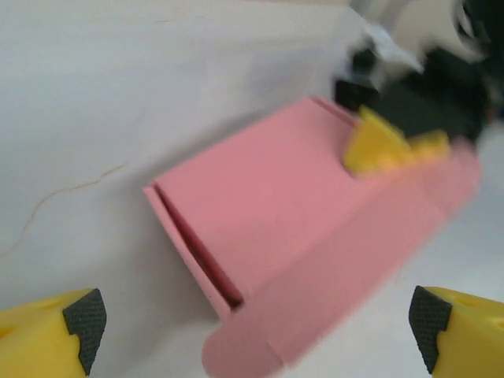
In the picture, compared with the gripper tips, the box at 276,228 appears higher.
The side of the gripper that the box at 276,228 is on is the right.
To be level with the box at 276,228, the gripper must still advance 4 inches.
